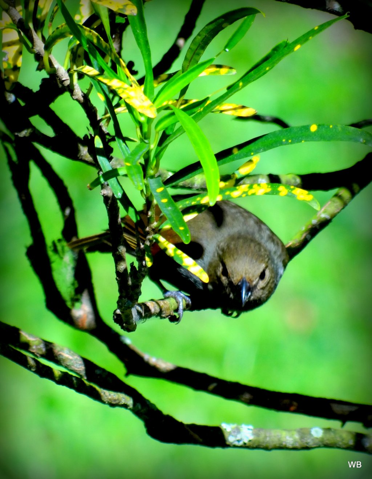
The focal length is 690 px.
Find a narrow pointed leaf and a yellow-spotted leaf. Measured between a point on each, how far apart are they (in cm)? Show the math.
Narrow pointed leaf: pixel (275, 142), depth: about 34.0 cm
Yellow-spotted leaf: pixel (254, 192), depth: about 34.0 cm
Difference across the image: about 2.7 cm
Depth difference = 34.0 - 34.0 = 0.0 cm
Straight-line distance = sqrt(difference across the image^2 + depth difference^2) = sqrt(2.7^2 + 0.0^2) = 2.7 cm
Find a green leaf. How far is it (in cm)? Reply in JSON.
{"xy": [254, 76], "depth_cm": 32.7}
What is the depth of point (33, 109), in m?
0.44
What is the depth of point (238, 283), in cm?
48.3
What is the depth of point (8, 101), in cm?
42.5
